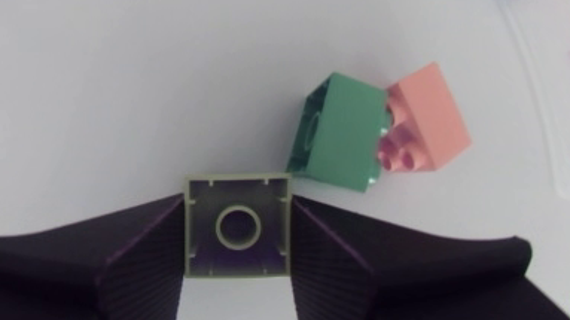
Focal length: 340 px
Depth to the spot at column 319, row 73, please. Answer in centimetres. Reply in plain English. About 12.7cm.
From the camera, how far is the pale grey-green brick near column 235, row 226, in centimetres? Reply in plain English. 9.5cm from the camera.
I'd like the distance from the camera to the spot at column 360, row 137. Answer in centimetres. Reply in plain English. Close to 9.7cm.
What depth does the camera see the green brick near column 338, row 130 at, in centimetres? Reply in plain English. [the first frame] Close to 9.6cm.
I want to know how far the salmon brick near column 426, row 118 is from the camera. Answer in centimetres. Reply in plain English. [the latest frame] I'd say 10.2cm.
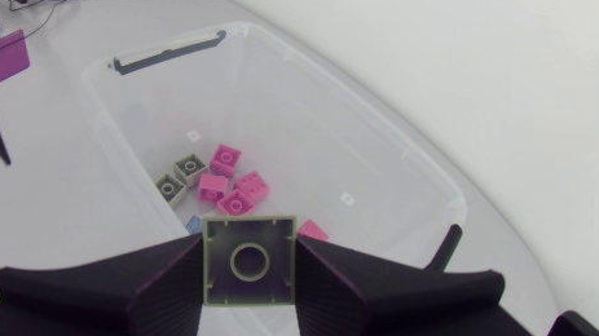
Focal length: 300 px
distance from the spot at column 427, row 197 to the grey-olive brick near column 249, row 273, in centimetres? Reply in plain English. It comes to 18.3cm.
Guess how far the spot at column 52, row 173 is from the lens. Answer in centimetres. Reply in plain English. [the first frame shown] It's roughly 10.6cm from the lens.
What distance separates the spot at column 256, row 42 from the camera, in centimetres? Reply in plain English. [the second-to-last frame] Roughly 12.3cm from the viewpoint.
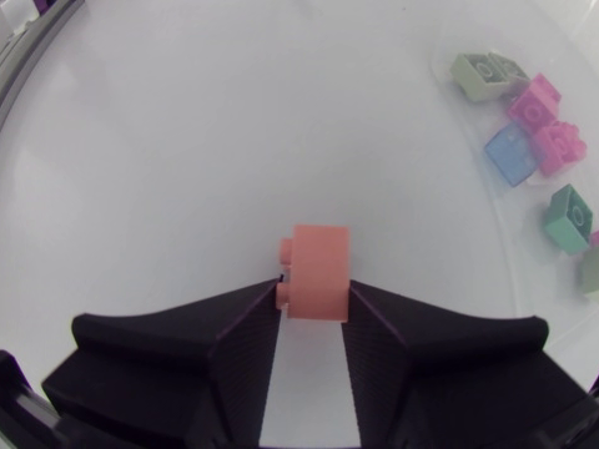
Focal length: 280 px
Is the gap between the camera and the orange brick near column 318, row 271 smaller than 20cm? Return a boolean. true
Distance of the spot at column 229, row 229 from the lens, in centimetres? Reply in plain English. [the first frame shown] It's 9.5cm away.
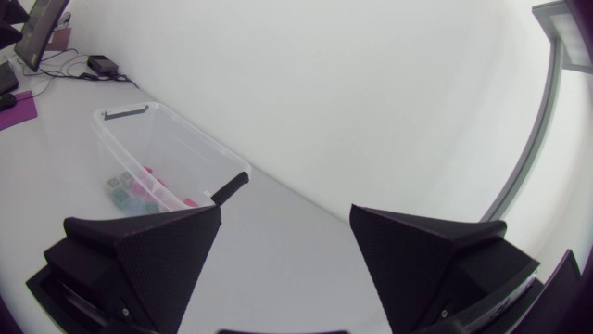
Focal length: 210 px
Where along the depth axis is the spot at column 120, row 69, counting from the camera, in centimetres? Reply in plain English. Close to 79.0cm.
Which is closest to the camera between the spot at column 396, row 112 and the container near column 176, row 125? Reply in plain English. The container near column 176, row 125 is closer to the camera.
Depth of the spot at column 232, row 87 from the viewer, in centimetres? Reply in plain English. I'd say 70.3cm.
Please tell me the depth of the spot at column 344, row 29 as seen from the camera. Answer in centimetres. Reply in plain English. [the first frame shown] Estimated at 13.0cm.
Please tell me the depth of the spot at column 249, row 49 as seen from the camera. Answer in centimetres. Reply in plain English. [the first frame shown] I'd estimate 12.2cm.
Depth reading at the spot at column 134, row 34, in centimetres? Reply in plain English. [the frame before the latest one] I'd estimate 17.6cm.
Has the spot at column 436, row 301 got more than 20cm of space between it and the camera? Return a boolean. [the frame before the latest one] false
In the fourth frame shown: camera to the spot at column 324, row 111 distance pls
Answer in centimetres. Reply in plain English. Roughly 66.0cm.
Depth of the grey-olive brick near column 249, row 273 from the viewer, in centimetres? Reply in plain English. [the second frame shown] 9.2cm from the camera.
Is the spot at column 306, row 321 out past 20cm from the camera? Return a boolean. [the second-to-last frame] false
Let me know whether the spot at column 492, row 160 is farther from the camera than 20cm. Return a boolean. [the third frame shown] false
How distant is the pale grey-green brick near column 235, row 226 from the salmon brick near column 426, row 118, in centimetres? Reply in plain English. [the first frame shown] Approximately 6.7cm.
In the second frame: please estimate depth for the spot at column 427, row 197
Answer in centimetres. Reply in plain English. I'd say 22.8cm.
